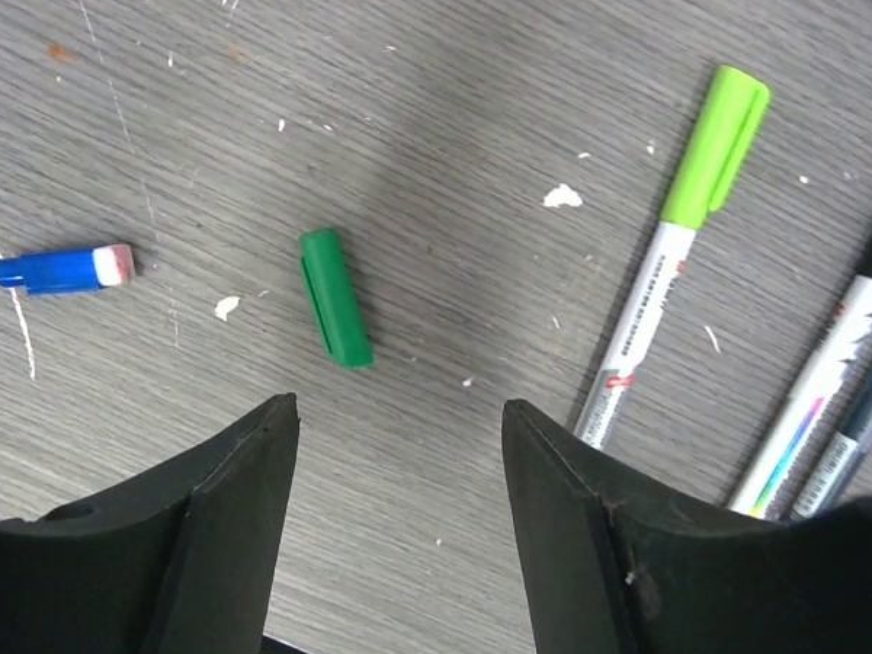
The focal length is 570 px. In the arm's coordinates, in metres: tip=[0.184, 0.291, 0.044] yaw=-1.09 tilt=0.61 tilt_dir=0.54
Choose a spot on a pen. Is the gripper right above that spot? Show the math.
Pen: pixel (818, 381)
Spot straight below the gripper: (404, 369)
Error right in the picture ≈ 0.125 m
Error up in the picture ≈ 0.000 m
Picture right, in the arm's axes = (cos(yaw), sin(yaw)) = (cos(-1.09), sin(-1.09)) = (0.462, -0.887)
Picture up, in the arm's axes = (-sin(yaw), cos(yaw)) = (0.887, 0.462)
Move = error right · picture right + error up · picture up = 0.125 · (0.462, -0.887) + 0.000 · (0.887, 0.462) = (0.058, -0.111) m
New position = tip + move = (0.184, 0.291) + (0.058, -0.111) = (0.242, 0.180) m
Length of the move = √(0.058² + (-0.111)²) = 0.125 m
Lined up (within 0.02 m)? 0.125 ≥ 0.02, so no
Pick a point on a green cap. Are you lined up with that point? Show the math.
Green cap: pixel (739, 98)
Spot straight below the gripper: (404, 369)
Error right in the picture ≈ 0.087 m
Error up in the picture ≈ 0.079 m
Picture right, in the arm's axes = (cos(yaw), sin(yaw)) = (cos(-1.09), sin(-1.09)) = (0.462, -0.887)
Picture up, in the arm's axes = (-sin(yaw), cos(yaw)) = (0.887, 0.462)
Move = error right · picture right + error up · picture up = 0.087 · (0.462, -0.887) + 0.079 · (0.887, 0.462) = (0.110, -0.041) m
New position = tip + move = (0.184, 0.291) + (0.110, -0.041) = (0.294, 0.250) m
Length of the move = √(0.110² + (-0.041)²) = 0.117 m
Lined up (within 0.02 m)? 0.117 ≥ 0.02, so no
